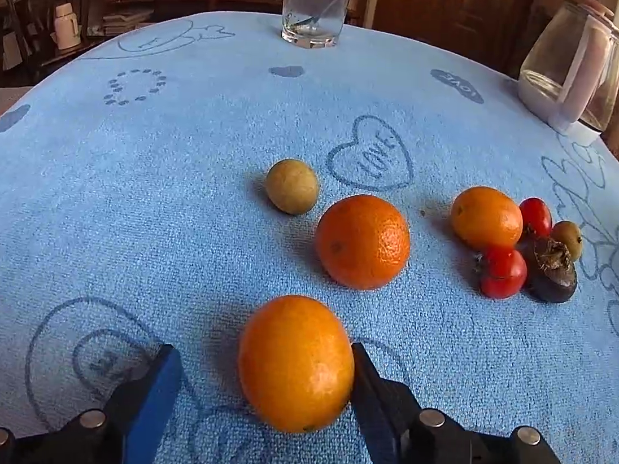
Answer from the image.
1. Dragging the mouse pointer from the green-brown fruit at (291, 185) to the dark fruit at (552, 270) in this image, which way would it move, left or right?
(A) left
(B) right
(B)
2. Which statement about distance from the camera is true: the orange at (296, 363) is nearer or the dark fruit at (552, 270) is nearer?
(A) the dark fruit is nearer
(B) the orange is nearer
(B)
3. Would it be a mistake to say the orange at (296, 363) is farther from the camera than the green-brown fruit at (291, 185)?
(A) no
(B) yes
(B)
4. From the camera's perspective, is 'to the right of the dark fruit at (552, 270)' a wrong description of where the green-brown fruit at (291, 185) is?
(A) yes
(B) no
(A)
